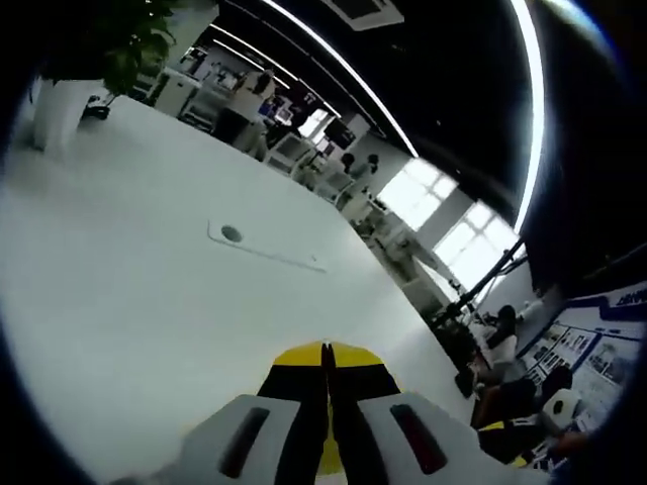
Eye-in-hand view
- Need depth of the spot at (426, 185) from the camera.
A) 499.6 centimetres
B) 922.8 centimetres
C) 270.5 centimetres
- A
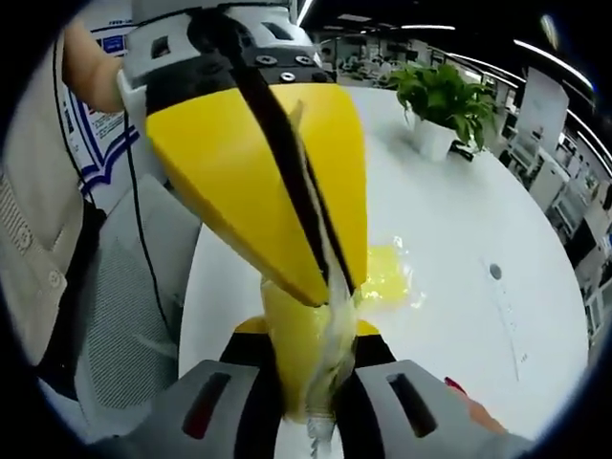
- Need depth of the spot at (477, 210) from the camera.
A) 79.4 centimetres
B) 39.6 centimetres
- B
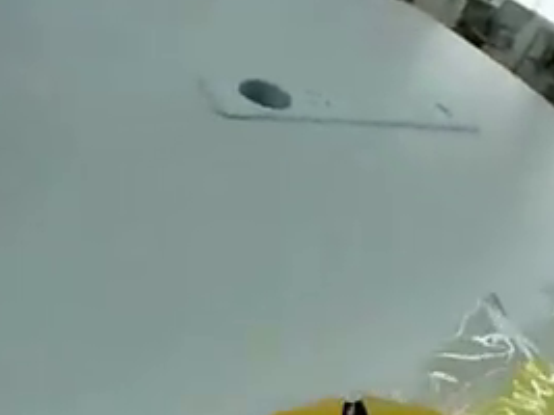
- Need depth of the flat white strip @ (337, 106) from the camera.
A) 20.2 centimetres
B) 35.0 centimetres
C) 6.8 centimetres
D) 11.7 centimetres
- B
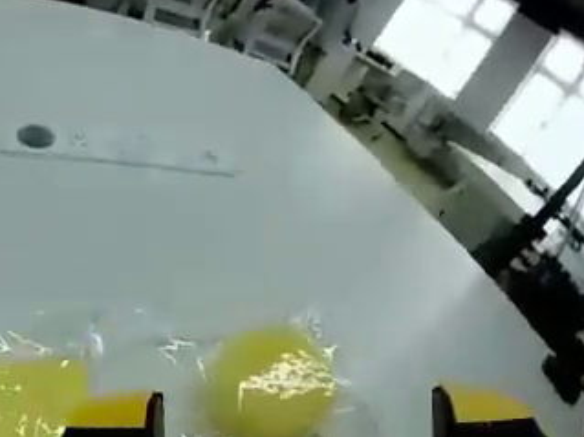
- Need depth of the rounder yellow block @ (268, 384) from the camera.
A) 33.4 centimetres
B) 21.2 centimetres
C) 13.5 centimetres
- B
